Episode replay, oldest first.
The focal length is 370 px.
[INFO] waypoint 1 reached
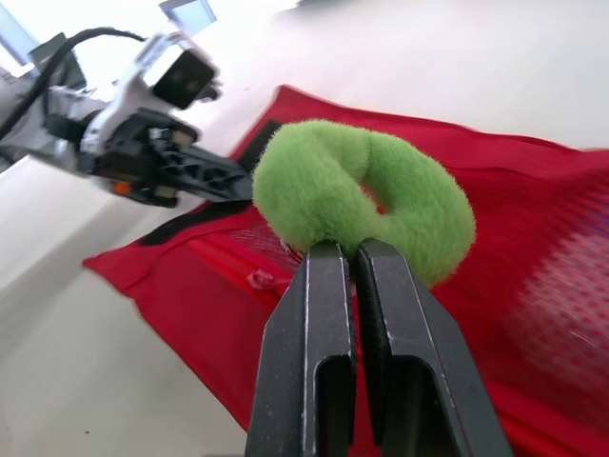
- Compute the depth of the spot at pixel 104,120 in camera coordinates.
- Roughly 23.6 cm from the viewpoint.
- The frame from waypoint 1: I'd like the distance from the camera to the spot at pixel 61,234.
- That's 33.8 cm.
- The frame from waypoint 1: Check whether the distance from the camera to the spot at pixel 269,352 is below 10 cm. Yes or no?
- Yes
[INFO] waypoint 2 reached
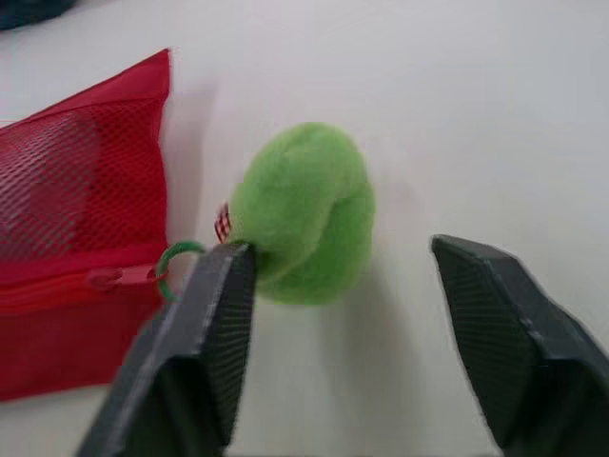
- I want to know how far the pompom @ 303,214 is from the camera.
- The depth is 9.8 cm.
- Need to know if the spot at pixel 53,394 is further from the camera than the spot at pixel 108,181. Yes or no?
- No
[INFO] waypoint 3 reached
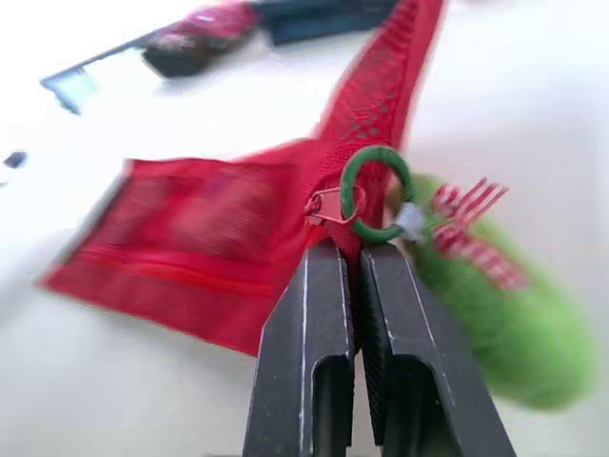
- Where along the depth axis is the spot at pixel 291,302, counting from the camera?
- Around 6.8 cm.
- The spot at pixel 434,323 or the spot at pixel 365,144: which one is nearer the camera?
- Looks like the spot at pixel 434,323.
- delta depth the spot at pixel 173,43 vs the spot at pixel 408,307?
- It's 52.5 cm deeper.
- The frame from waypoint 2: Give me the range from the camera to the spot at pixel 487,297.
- That's 7.2 cm.
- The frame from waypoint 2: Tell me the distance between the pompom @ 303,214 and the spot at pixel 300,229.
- I get 0.4 cm.
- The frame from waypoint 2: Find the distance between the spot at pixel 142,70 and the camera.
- It's roughly 21.7 cm from the lens.
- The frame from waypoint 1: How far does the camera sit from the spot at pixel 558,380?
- The depth is 10.7 cm.
